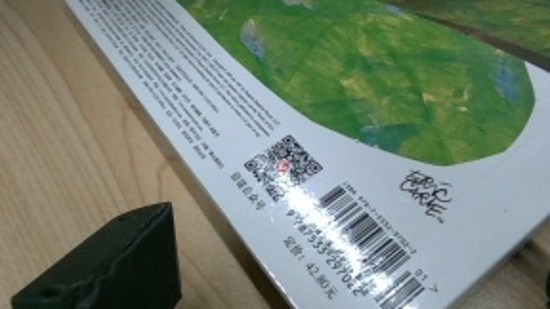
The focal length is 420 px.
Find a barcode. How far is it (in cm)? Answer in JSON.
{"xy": [384, 256], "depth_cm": 8.3}
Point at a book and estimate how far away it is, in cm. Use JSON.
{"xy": [392, 103], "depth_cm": 10.1}
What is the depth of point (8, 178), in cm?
12.5
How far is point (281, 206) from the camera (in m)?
0.092
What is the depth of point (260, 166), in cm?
9.9
